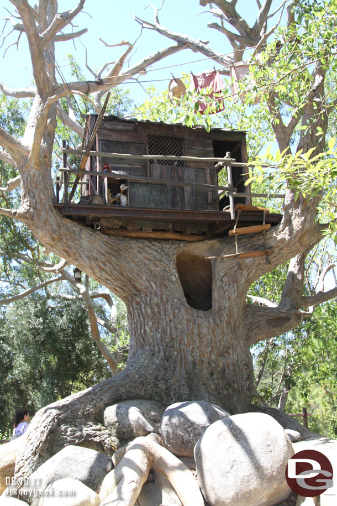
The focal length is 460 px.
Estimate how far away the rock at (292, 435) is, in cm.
672.7
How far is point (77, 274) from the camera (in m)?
10.961
